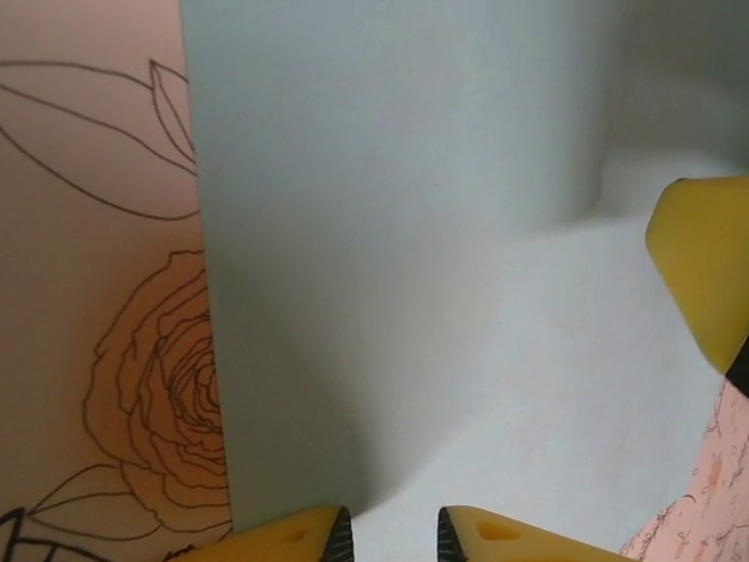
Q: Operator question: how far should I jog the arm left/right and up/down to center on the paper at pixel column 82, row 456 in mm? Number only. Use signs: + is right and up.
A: -37, 31
